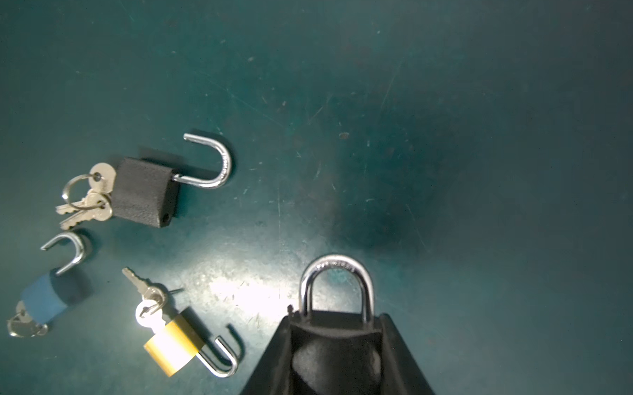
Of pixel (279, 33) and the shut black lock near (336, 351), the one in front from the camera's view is the shut black lock near (336, 351).
